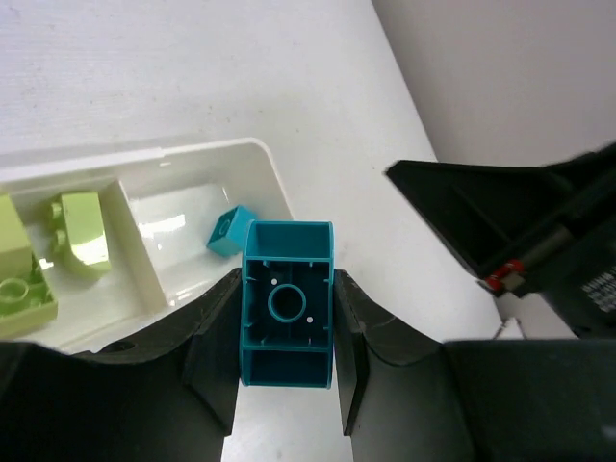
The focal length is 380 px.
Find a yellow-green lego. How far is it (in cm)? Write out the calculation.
Pixel: (80, 241)
Endpoints: (70, 193), (84, 276)
Apparent size = √((84 − 70)² + (276 − 193)²) = 84 px
Real size ≈ 4.7 cm
Depth = focal length × real size ÷ apparent size = 380 × 4.7 ÷ 84 = 21.3 cm
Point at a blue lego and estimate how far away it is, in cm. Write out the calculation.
Pixel: (287, 265)
Endpoints: (285, 386), (287, 221)
Apparent size = √((287 − 285)² + (386 − 221)²) = 165 px
Real size ≈ 6.0 cm
Depth = focal length × real size ÷ apparent size = 380 × 6.0 ÷ 165 = 13.8 cm
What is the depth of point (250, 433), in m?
0.283
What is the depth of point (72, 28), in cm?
27.0
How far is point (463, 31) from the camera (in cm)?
55.8
